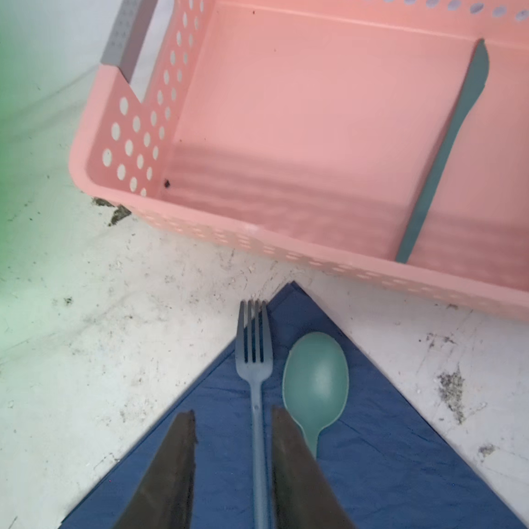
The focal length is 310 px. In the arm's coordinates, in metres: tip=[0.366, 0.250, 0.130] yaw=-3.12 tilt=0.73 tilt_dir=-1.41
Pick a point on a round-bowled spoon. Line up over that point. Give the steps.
Round-bowled spoon: pixel (316, 378)
Where the gripper would land: (246, 380)
Offset right in the image: about 0.043 m
Offset up in the image: about 0.001 m
Image right, in the arm's axes = (cos(yaw), sin(yaw)) = (cos(-3.12), sin(-3.12)) = (-1.000, -0.022)
Image up, in the arm's axes = (-sin(yaw), cos(yaw)) = (0.022, -1.000)
Move = offset right * image right + offset up * image up = 0.043 * (-1.000, -0.022) + 0.001 * (0.022, -1.000) = (-0.043, -0.002) m
Target = tip + move = (0.366, 0.250) + (-0.043, -0.002) = (0.323, 0.248) m
Length of the move = sqrt((-0.043)^2 + (-0.002)^2) = 0.043 m
Lined up before the move (within 0.02 m)? 0.043 >= 0.02, so no
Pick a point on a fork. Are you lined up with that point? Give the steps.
Fork: pixel (253, 354)
Where the gripper would land: (246, 380)
Offset right in the image: about 0.005 m
Offset up in the image: about 0.014 m
Image right, in the arm's axes = (cos(yaw), sin(yaw)) = (cos(-3.12), sin(-3.12)) = (-1.000, -0.022)
Image up, in the arm's axes = (-sin(yaw), cos(yaw)) = (0.022, -1.000)
Move = offset right * image right + offset up * image up = 0.005 * (-1.000, -0.022) + 0.014 * (0.022, -1.000) = (-0.005, -0.014) m
Target = tip + move = (0.366, 0.250) + (-0.005, -0.014) = (0.361, 0.236) m
Length of the move = sqrt((-0.005)^2 + (-0.014)^2) = 0.015 m
Lined up (within 0.02 m)? 0.015 < 0.02, so yes
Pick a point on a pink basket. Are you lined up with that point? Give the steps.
Pink basket: pixel (136, 139)
Where the gripper would land: (246, 380)
Offset right in the image: about -0.060 m
Offset up in the image: about 0.133 m
Image right, in the arm's axes = (cos(yaw), sin(yaw)) = (cos(-3.12), sin(-3.12)) = (-1.000, -0.022)
Image up, in the arm's axes = (-sin(yaw), cos(yaw)) = (0.022, -1.000)
Move = offset right * image right + offset up * image up = -0.060 * (-1.000, -0.022) + 0.133 * (0.022, -1.000) = (0.063, -0.132) m
Target = tip + move = (0.366, 0.250) + (0.063, -0.132) = (0.429, 0.118) m
Length of the move = sqrt(0.063^2 + (-0.132)^2) = 0.146 m
Lined up (within 0.02 m)? 0.146 >= 0.02, so no
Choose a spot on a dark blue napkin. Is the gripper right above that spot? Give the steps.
Dark blue napkin: pixel (390, 459)
Where the gripper would land: (246, 380)
Offset right in the image: about 0.084 m
Offset up in the image: about -0.042 m
Image right, in the arm's axes = (cos(yaw), sin(yaw)) = (cos(-3.12), sin(-3.12)) = (-1.000, -0.022)
Image up, in the arm's axes = (-sin(yaw), cos(yaw)) = (0.022, -1.000)
Move = offset right * image right + offset up * image up = 0.084 * (-1.000, -0.022) + (-0.042) * (0.022, -1.000) = (-0.085, 0.040) m
Target = tip + move = (0.366, 0.250) + (-0.085, 0.040) = (0.281, 0.290) m
Length of the move = sqrt((-0.085)^2 + 0.040^2) = 0.094 m
Lined up (within 0.02 m)? 0.094 >= 0.02, so no
